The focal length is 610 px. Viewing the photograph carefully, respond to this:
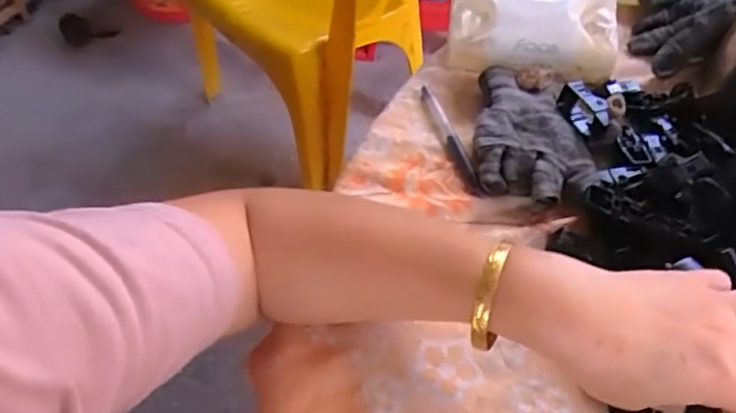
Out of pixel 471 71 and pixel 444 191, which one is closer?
pixel 444 191

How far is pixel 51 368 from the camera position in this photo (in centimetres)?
23.8

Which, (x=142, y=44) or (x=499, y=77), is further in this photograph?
(x=142, y=44)

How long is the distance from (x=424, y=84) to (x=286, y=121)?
112.0cm

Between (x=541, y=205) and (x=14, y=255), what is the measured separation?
321 mm

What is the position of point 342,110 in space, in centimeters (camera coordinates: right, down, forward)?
(-4.6, -18.8, 123.7)

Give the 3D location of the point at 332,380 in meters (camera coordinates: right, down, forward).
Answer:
(-0.020, 0.103, 0.357)

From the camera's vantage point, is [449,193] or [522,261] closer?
[522,261]

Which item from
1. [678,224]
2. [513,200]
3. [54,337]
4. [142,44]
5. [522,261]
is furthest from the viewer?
[142,44]

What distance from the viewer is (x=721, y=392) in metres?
0.268

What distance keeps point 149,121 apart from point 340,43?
2.235ft

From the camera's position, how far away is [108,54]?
5.394 ft

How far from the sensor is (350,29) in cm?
112.2

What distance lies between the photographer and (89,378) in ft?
0.825

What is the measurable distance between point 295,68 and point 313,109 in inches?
3.47

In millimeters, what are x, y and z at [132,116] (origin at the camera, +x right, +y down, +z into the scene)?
(-584, -222, 1609)

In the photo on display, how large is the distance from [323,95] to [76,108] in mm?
726

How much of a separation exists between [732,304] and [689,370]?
0.153 ft

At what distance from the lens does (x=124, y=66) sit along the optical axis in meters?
1.636

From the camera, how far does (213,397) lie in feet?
3.663

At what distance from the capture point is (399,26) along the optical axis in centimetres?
133.7

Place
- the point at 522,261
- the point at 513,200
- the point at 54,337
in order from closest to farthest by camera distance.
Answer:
the point at 54,337, the point at 522,261, the point at 513,200

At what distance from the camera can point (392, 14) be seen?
130.6cm
